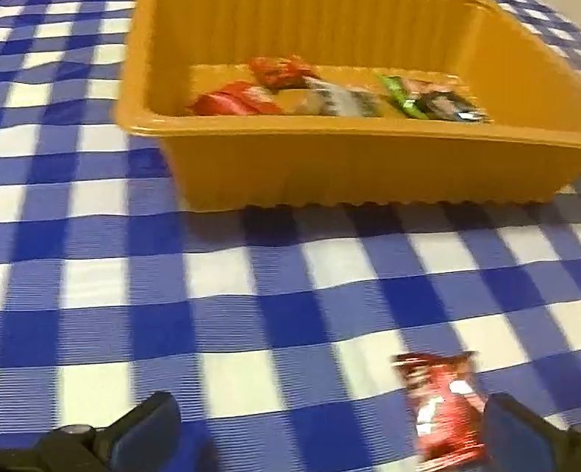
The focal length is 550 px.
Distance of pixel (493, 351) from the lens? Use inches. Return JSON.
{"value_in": 8.9}
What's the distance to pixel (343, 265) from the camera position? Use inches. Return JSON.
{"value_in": 10.0}
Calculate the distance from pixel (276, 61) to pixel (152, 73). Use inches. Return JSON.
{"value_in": 4.9}
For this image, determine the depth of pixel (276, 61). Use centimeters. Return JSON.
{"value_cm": 36.2}
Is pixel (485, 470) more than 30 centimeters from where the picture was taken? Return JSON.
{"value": false}
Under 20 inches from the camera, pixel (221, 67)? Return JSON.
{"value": true}
